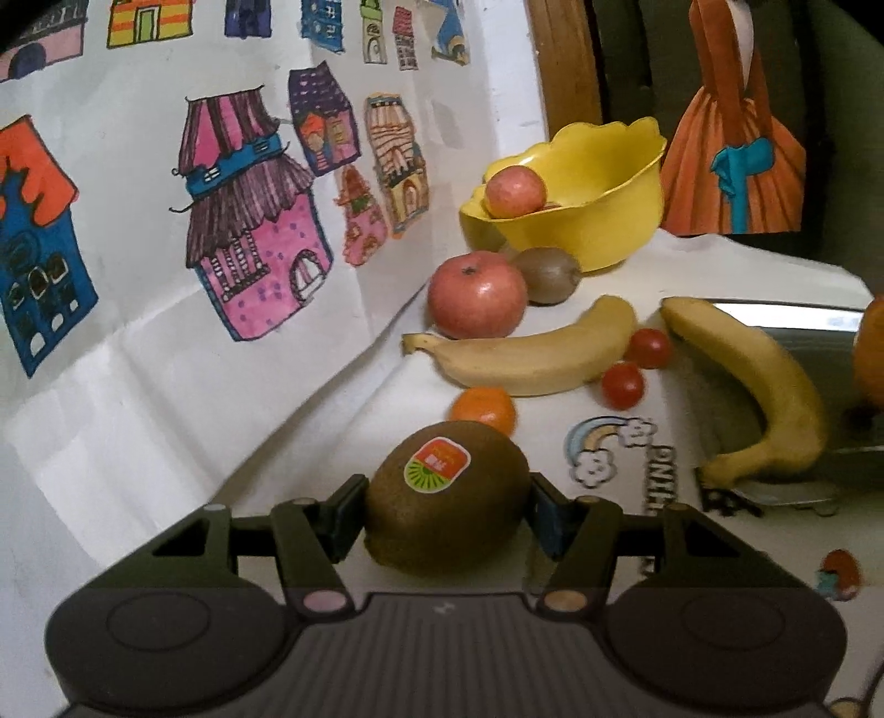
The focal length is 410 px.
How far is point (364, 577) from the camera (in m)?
0.149
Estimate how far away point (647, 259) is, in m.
0.402
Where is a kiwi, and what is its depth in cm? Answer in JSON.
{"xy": [428, 524], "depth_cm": 12.1}
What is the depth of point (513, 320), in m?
0.277
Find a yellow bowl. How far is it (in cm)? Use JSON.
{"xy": [596, 170], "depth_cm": 41.5}
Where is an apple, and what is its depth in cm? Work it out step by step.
Pixel: (477, 295)
Edge pixels: (428, 296), (527, 293)
Apparent span = √((527 − 428)² + (296 − 293)²) = 99 px
Physical span ≈ 6.8 cm
Depth = focal length × physical span / apparent span = 410 × 6.8 / 99 = 28.2 cm
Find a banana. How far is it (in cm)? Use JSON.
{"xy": [551, 362], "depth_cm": 22.1}
